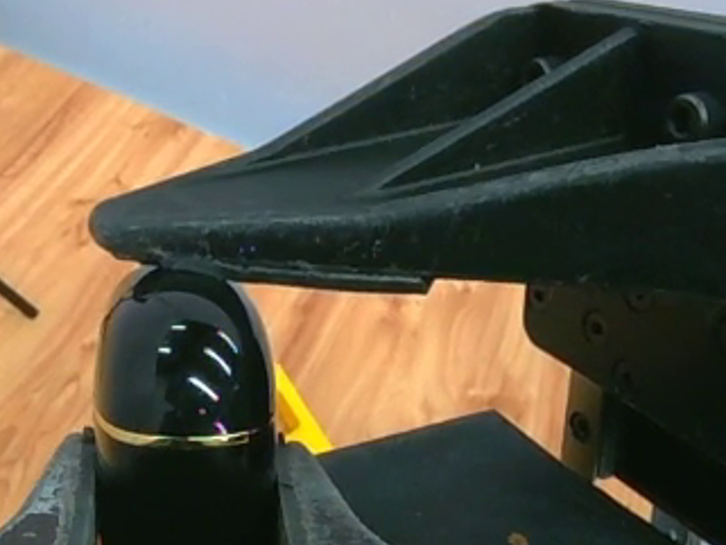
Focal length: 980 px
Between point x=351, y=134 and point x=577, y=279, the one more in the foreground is point x=577, y=279.
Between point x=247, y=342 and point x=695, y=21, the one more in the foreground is point x=247, y=342.
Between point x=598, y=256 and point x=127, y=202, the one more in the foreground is point x=598, y=256.
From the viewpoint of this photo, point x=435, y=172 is 0.14 m away.
